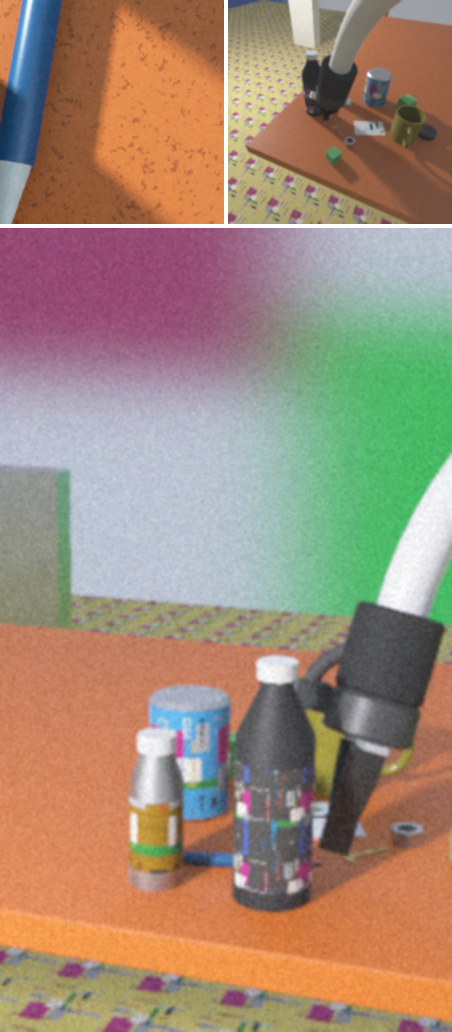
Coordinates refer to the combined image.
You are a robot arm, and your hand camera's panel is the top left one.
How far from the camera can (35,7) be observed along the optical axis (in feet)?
0.408

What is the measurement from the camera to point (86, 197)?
12.5cm

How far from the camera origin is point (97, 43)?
134 mm

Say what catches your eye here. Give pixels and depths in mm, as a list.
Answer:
- marker (33, 53): 122 mm

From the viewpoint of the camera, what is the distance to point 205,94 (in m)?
0.130

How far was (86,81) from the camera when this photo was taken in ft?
0.432

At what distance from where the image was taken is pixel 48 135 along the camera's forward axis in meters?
0.129

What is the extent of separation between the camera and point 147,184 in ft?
0.411
